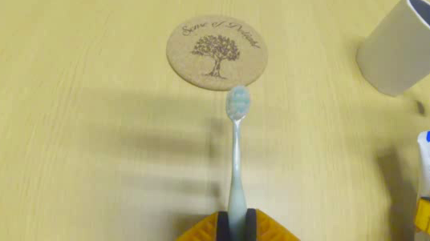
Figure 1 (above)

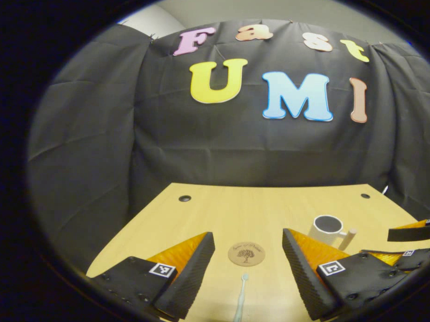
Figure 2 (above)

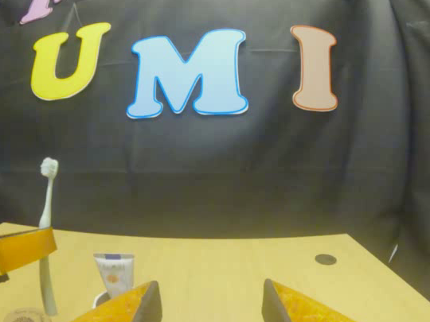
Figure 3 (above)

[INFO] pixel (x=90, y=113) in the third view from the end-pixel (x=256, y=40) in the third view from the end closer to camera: pixel (x=90, y=113) in the third view from the end
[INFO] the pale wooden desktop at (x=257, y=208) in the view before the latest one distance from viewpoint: 51.0 cm
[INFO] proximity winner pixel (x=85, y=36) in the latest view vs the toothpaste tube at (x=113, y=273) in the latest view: the toothpaste tube at (x=113, y=273) in the latest view
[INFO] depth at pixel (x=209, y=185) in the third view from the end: 18.6 cm
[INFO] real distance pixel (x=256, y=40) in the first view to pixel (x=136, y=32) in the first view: 12.8 cm
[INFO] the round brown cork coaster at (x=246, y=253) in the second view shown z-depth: 30.0 cm
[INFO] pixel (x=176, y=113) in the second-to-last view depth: 80.3 cm
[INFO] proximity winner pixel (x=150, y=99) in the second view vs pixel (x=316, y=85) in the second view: pixel (x=316, y=85) in the second view
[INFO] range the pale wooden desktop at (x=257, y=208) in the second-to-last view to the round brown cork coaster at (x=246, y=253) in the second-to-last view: 23.5 cm
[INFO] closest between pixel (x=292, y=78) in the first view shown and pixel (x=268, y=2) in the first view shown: pixel (x=292, y=78) in the first view shown
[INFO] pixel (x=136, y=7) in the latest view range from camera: 70.3 cm
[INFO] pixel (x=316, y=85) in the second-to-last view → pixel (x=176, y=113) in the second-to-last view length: 78.8 cm
